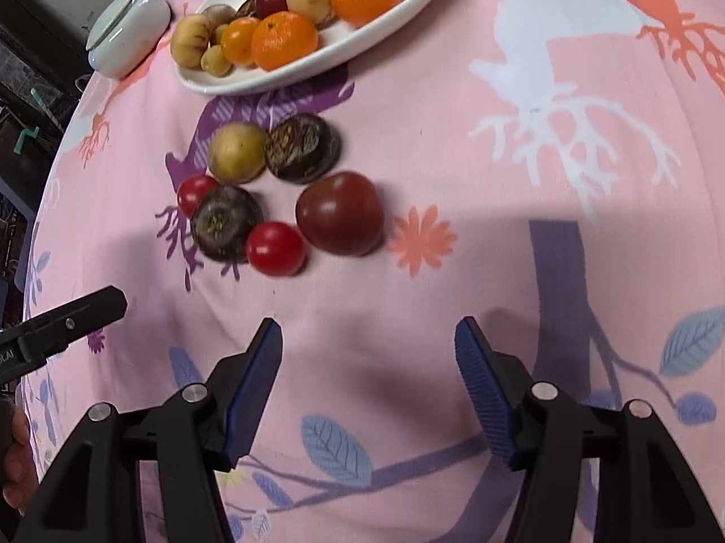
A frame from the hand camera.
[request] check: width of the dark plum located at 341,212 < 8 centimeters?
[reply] yes
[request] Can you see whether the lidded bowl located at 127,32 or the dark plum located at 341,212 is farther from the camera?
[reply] The lidded bowl is deeper.
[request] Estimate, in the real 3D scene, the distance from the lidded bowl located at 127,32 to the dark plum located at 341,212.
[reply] That's roughly 0.421 meters.
